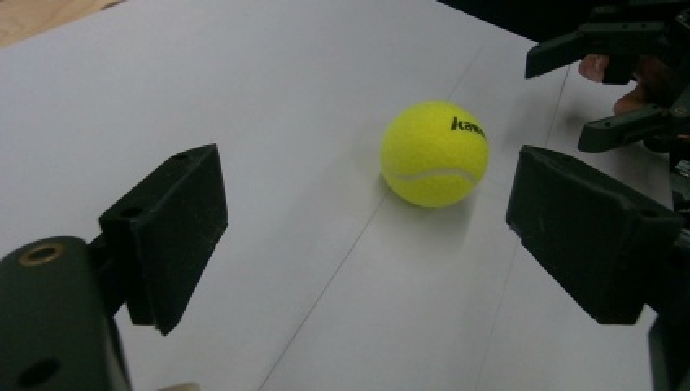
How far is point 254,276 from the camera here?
19.3cm

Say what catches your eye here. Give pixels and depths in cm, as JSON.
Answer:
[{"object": "ball", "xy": [435, 155], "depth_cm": 19.4}]

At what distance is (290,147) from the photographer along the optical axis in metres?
0.252

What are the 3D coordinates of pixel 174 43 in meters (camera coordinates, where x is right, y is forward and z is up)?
(-0.145, 0.300, 0.130)

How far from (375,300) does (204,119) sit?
0.173m

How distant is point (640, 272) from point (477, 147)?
0.145 meters

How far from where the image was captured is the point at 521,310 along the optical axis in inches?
8.26

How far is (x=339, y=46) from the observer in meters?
0.341

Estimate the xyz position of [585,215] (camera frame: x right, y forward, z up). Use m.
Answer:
(0.048, 0.070, -0.004)

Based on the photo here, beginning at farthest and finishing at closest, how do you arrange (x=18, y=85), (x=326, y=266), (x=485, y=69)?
(x=485, y=69)
(x=18, y=85)
(x=326, y=266)

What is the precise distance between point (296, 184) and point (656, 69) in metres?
0.297

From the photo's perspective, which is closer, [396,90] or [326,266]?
[326,266]

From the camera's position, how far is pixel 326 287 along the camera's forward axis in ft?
0.644

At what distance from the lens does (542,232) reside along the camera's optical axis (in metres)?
0.082

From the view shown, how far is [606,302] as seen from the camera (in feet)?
0.218

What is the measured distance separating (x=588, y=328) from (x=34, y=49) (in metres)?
0.432

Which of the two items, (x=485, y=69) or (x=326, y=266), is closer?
(x=326, y=266)

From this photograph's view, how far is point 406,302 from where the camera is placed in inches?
7.88
